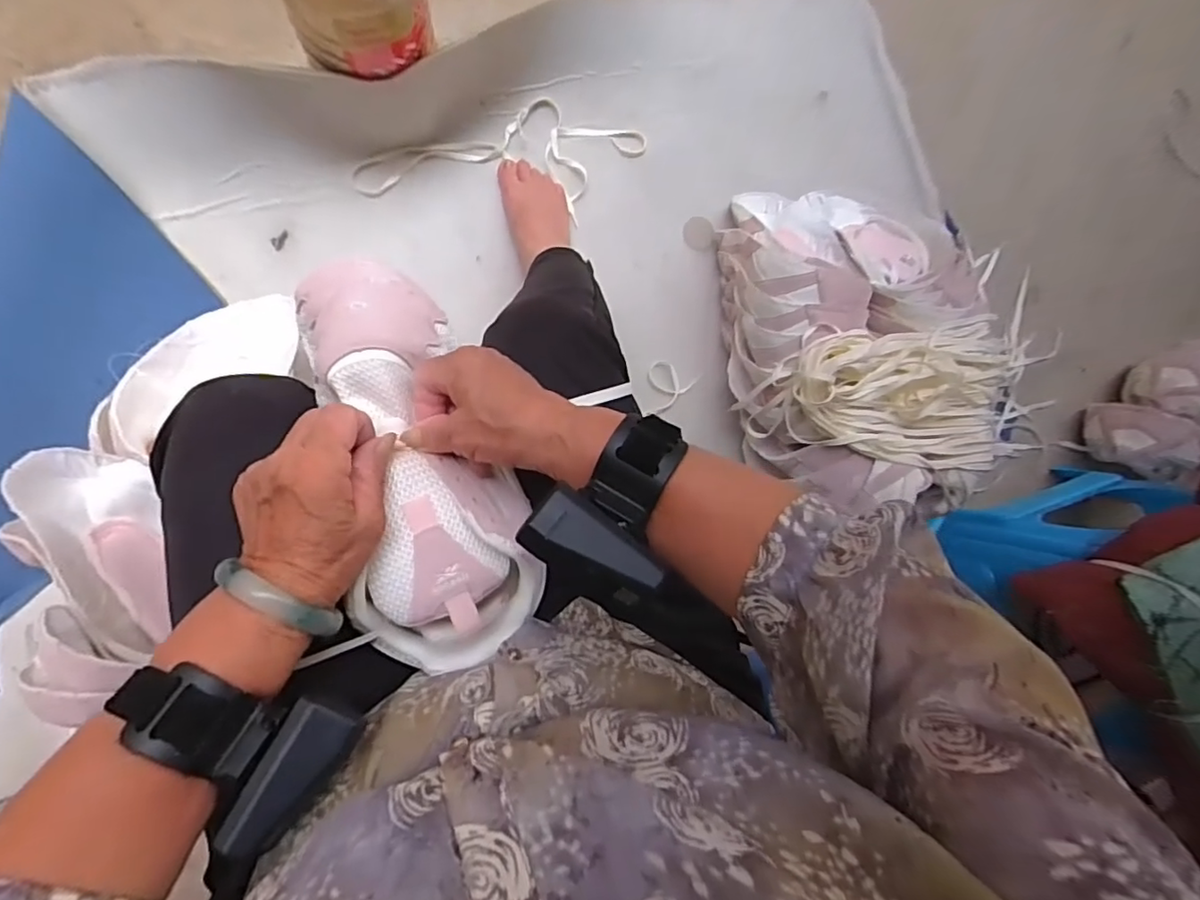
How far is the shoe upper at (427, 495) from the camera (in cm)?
36.8
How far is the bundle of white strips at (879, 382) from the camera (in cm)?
72.3
